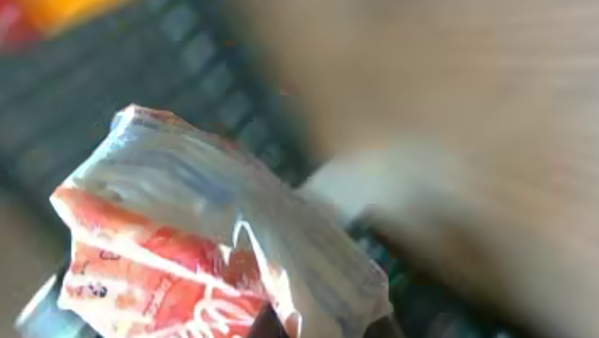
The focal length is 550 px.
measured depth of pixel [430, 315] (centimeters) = 43.8
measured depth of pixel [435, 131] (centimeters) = 28.4
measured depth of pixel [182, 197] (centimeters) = 10.7
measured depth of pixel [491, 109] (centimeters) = 21.8
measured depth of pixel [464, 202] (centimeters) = 31.1
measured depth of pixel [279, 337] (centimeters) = 8.0
